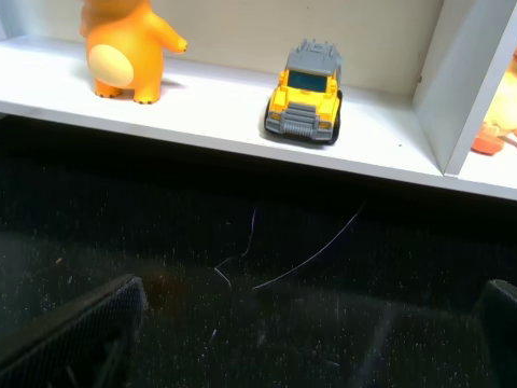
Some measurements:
Which sideways nudge to the yellow toy truck is the risky one with the orange duck at <125, 49> nearby, left or right from the camera's view?
left
Would pulling the orange duck at <125, 49> toward the yellow plush duck at <514, 97> mean dragging it to the right in the image?
yes
If the yellow toy truck started tipping sideways toward the yellow plush duck at <514, 97>, which side of the yellow toy truck, right or left as the camera sees it, would need a brace?
right
